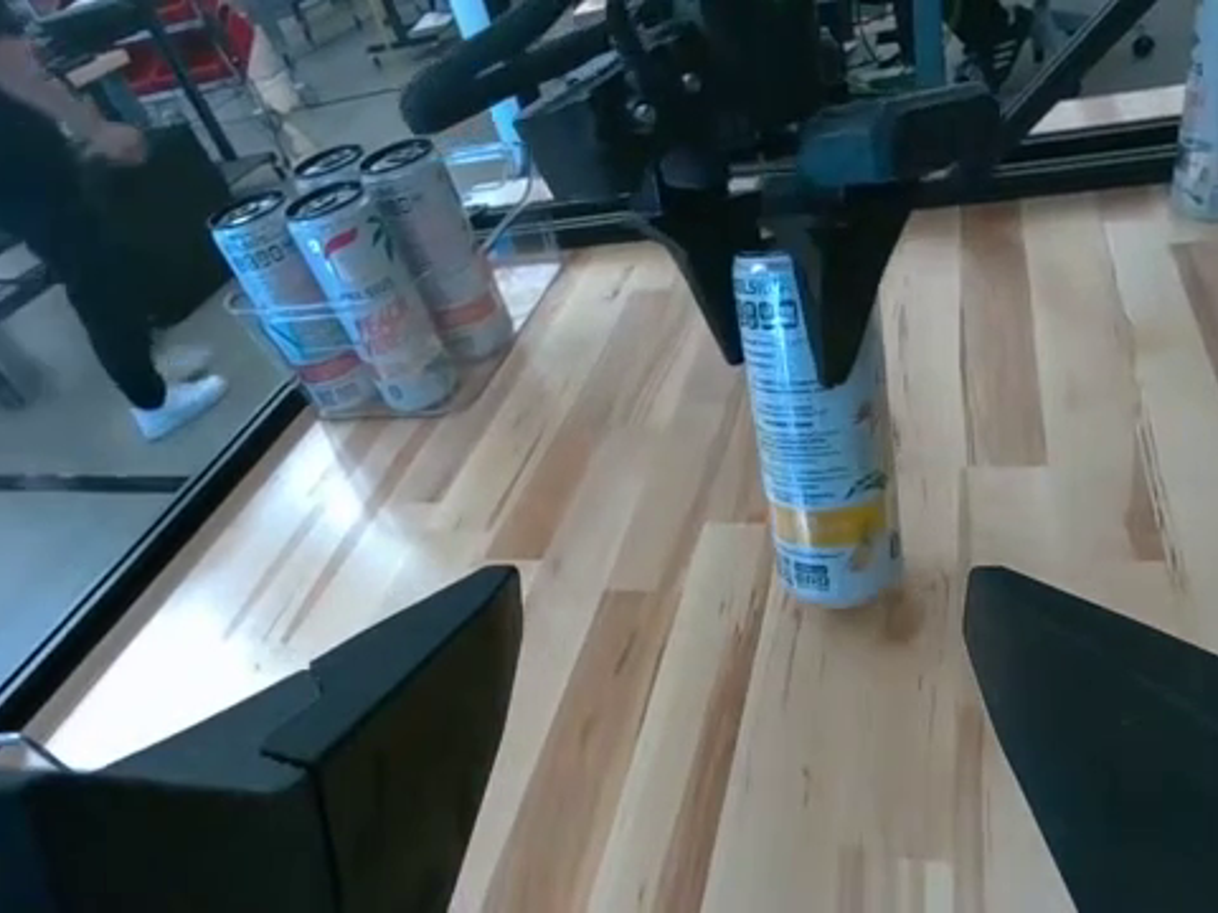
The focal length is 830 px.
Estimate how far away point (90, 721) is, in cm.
45.4
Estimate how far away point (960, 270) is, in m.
0.582
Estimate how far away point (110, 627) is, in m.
0.512
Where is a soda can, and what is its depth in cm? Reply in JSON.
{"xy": [338, 232], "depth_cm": 52.0}
